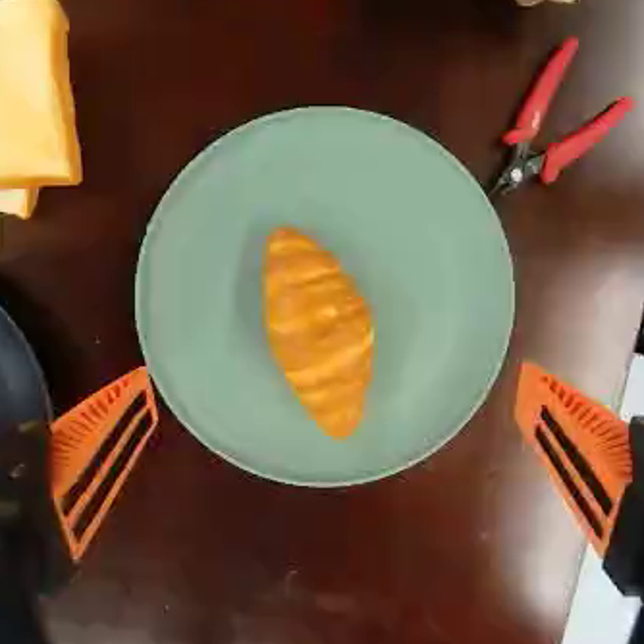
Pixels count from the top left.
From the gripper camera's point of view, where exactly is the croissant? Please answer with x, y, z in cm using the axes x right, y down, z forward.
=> (-0.9, 2.1, 28.5)
